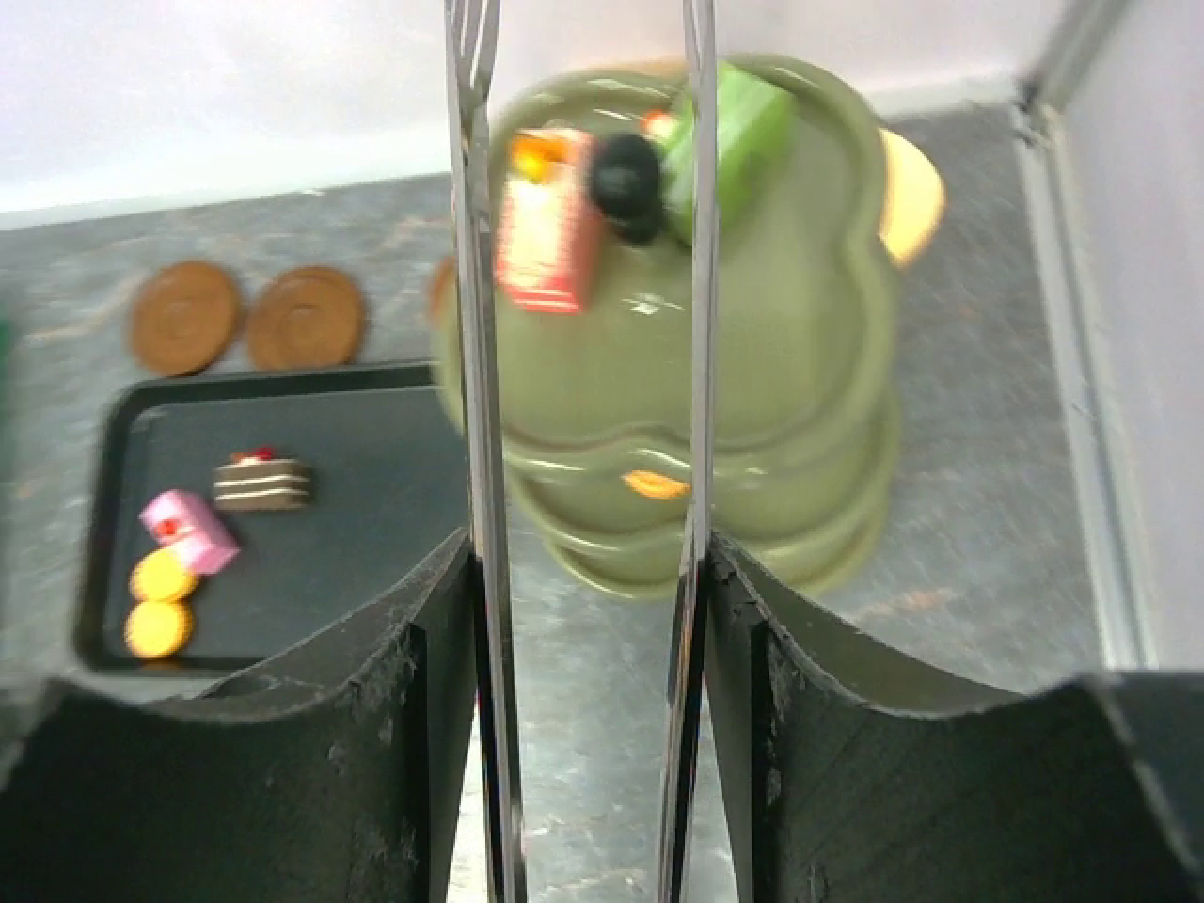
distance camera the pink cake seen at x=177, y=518 approximately 56.7 centimeters
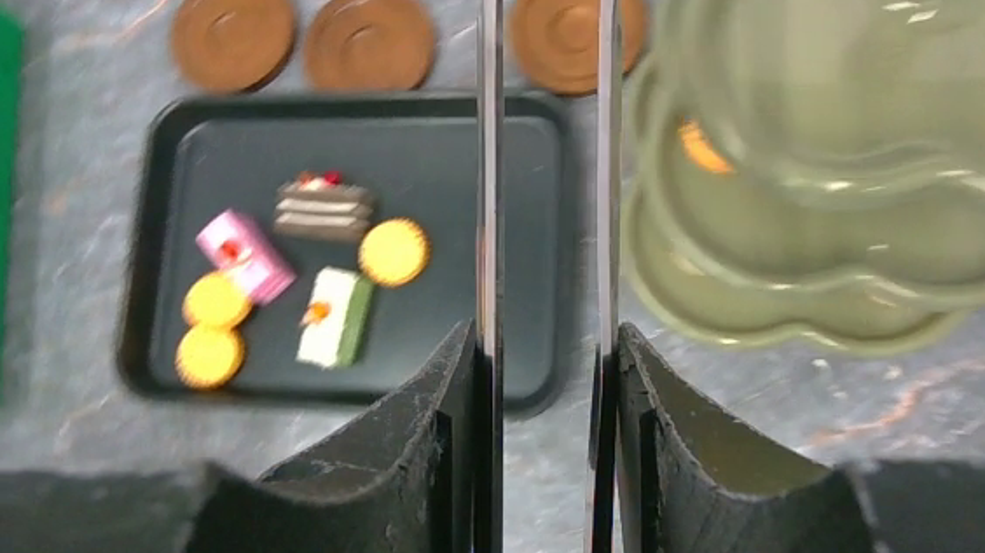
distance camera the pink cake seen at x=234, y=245 approximately 49.8 centimeters
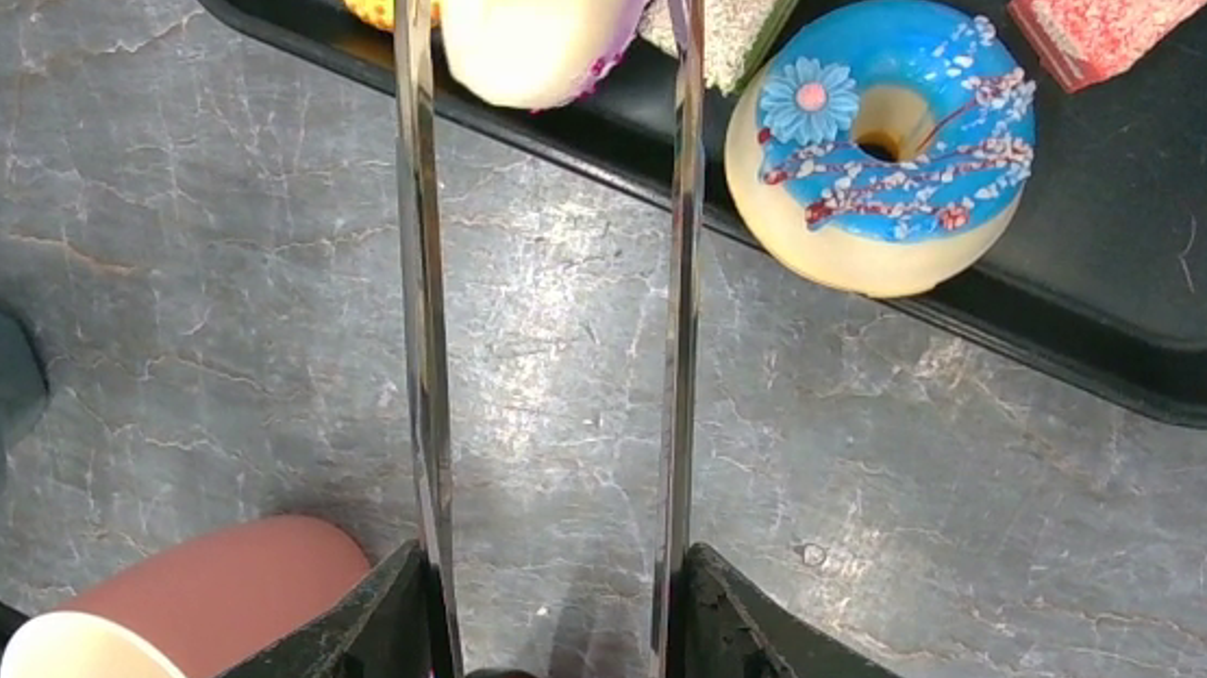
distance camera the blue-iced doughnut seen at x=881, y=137 approximately 20.6 centimeters
